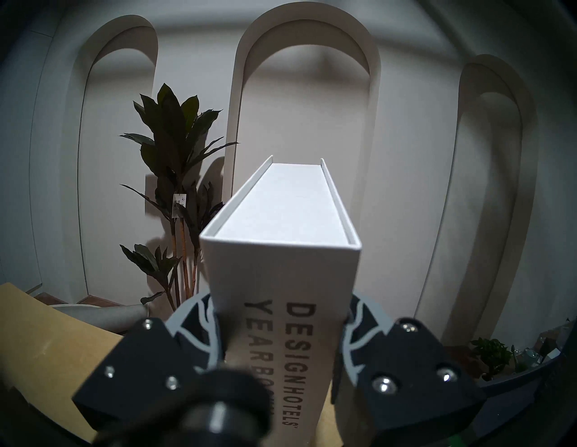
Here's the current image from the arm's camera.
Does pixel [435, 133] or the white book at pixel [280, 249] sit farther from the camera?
pixel [435, 133]
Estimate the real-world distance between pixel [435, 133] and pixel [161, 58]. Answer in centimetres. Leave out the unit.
163.7
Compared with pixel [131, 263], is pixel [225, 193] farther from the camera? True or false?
False
